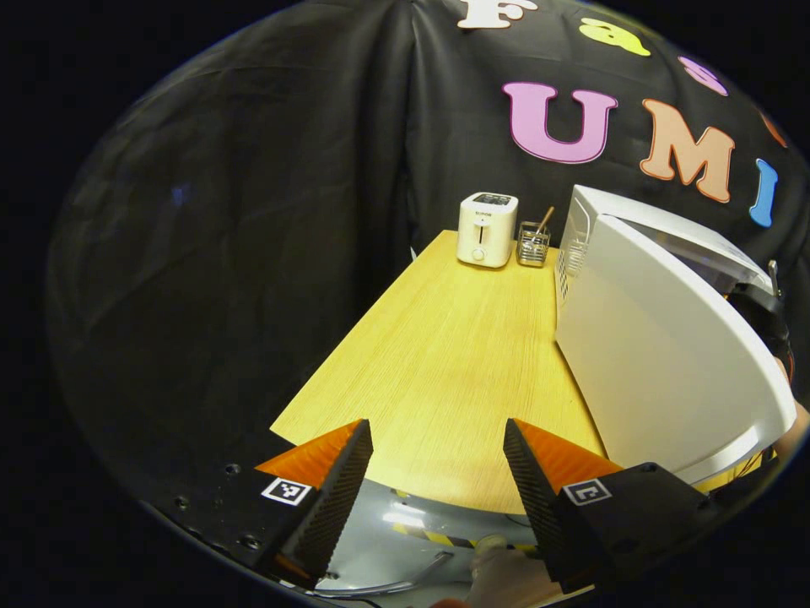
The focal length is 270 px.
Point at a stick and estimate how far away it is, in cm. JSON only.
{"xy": [547, 218], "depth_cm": 63.9}
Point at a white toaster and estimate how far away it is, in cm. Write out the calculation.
Position in the image: (487, 228)
Edges: (458, 226), (513, 233)
Apparent size = √((513 − 458)² + (233 − 226)²) = 55 px
Physical size ≈ 12.2 cm
Distance from the camera = focal length × physical size / apparent size = 270 × 12.2 / 55 = 59.9 cm
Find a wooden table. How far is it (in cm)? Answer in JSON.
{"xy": [457, 355], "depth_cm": 39.1}
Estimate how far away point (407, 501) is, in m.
0.212
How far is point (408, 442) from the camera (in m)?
0.271
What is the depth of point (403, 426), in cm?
28.8
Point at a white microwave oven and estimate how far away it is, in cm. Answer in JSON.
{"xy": [617, 219], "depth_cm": 25.9}
